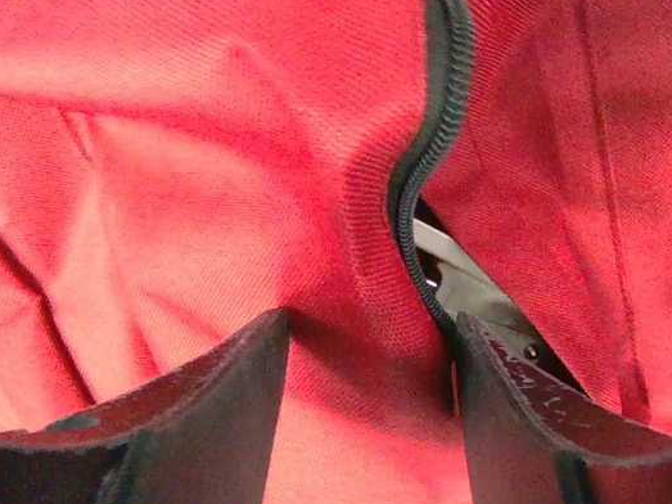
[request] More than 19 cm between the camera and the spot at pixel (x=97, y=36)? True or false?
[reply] false
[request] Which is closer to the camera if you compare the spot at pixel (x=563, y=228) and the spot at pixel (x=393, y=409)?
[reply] the spot at pixel (x=393, y=409)
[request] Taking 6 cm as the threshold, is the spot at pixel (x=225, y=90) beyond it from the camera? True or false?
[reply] true
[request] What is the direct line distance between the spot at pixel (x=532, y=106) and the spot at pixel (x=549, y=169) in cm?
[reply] 2.2 cm
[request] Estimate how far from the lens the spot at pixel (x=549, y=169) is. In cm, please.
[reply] 17.2 cm
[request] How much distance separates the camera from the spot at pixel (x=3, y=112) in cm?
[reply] 18.5 cm
